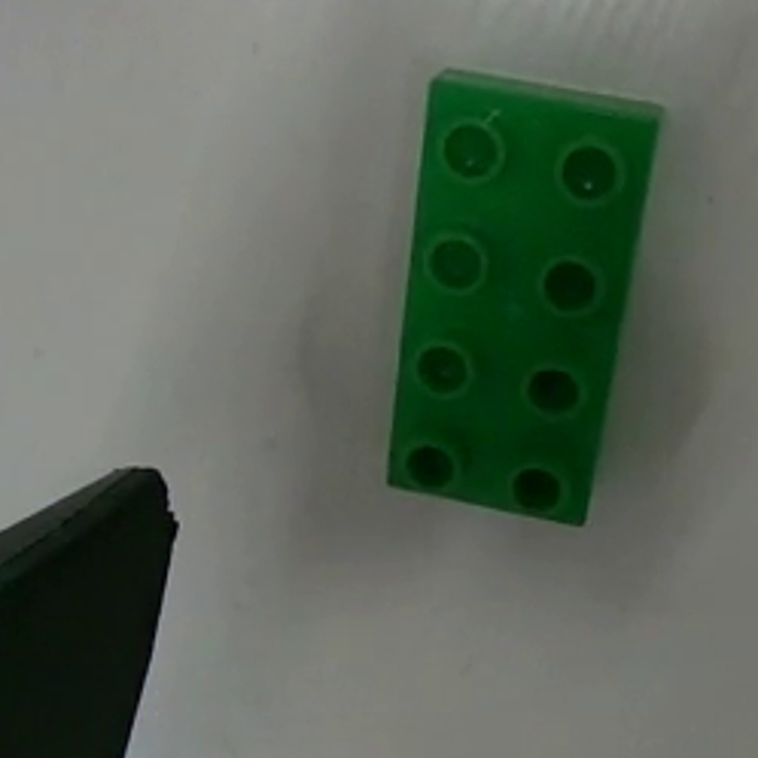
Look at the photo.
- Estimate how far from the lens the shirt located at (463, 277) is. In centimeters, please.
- Not found.
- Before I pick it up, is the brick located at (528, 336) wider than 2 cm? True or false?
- True.
